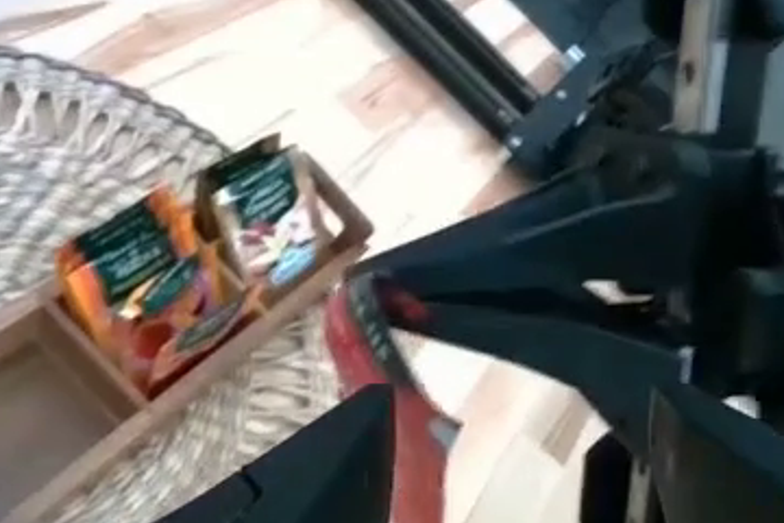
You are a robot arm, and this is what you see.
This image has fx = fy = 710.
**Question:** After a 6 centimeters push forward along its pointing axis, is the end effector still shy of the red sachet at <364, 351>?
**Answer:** Nope

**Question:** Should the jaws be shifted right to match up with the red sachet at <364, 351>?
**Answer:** Nope

